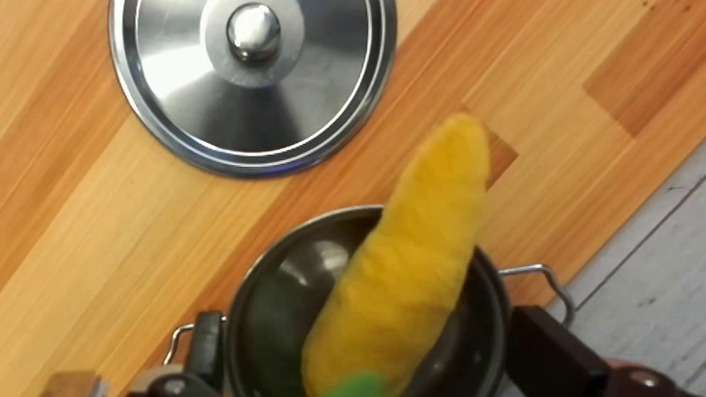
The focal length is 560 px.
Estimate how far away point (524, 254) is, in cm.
20.9
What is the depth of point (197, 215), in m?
0.203
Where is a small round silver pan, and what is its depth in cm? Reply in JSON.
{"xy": [274, 313], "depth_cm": 20.4}
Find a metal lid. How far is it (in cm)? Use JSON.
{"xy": [183, 77], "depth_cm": 19.1}
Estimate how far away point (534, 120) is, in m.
0.198
